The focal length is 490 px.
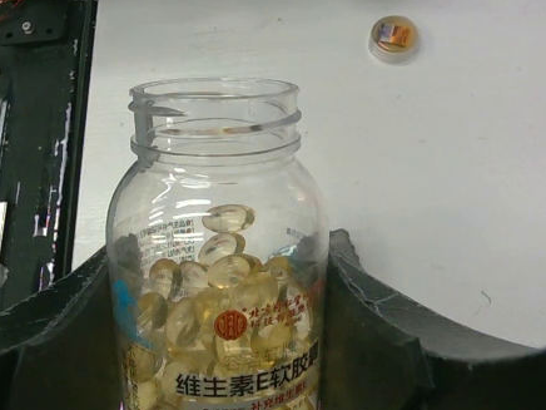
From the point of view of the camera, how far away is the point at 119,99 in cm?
41.9

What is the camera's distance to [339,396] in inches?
4.25

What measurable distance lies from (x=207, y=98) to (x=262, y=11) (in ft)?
1.280

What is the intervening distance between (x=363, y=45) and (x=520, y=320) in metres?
0.245

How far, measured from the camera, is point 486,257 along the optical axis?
0.364 m

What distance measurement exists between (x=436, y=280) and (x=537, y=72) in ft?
0.641

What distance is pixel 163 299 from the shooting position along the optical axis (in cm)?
9.4

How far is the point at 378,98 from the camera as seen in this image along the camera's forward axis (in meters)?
0.408

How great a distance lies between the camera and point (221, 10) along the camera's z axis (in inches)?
17.50

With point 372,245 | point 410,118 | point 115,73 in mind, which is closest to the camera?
point 372,245

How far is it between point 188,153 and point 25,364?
0.044 metres

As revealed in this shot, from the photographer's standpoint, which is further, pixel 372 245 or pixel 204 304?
pixel 372 245

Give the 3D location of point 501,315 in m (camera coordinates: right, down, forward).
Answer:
(0.156, 0.075, 0.352)

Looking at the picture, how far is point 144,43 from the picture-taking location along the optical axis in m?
0.437

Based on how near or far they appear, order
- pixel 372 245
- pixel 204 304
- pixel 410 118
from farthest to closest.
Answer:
1. pixel 410 118
2. pixel 372 245
3. pixel 204 304

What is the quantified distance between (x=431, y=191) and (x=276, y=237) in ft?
1.019

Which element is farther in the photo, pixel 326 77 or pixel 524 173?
pixel 326 77

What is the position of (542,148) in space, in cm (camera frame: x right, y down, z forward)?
(20.5, -4.3, 38.9)

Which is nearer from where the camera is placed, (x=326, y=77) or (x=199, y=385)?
(x=199, y=385)

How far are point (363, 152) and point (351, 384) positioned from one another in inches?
12.21

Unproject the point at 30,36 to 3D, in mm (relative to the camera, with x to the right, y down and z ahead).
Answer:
(-227, -158, 433)

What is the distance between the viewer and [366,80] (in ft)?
1.359

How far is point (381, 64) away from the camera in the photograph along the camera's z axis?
0.418 meters
